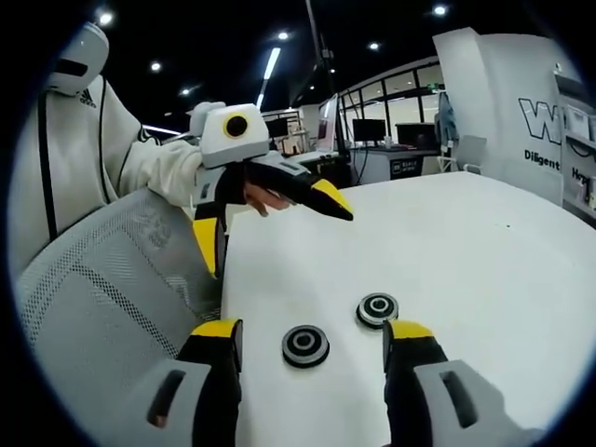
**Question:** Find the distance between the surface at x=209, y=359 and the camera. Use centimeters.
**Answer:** 6.1 cm

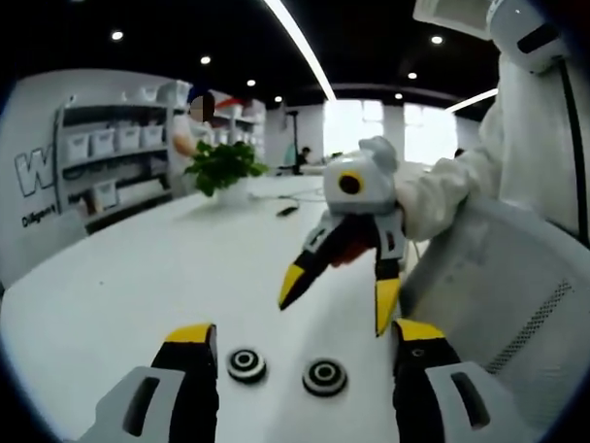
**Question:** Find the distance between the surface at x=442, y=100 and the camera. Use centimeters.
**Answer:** 352.7 cm

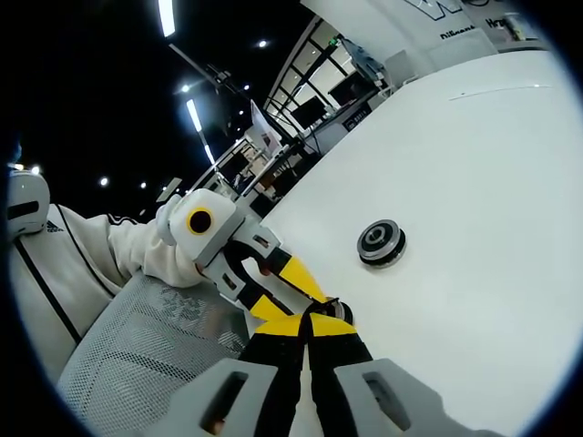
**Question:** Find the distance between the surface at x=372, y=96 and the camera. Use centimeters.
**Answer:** 184.6 cm

